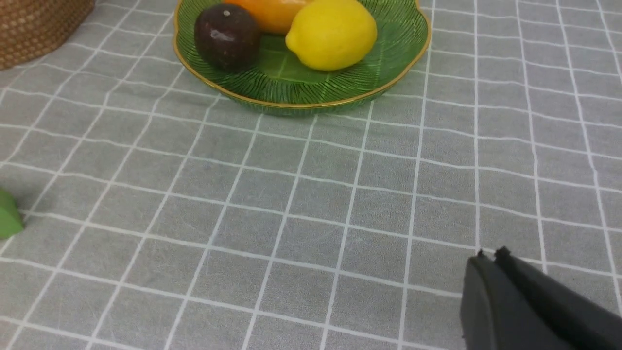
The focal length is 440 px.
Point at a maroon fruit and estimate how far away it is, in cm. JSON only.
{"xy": [227, 33], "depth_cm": 39.9}
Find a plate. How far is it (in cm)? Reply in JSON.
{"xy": [279, 89], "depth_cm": 42.4}
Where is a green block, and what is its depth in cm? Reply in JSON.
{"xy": [11, 225], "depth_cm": 32.2}
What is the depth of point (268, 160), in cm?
37.4
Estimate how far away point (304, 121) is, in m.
0.399
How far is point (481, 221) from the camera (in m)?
0.341
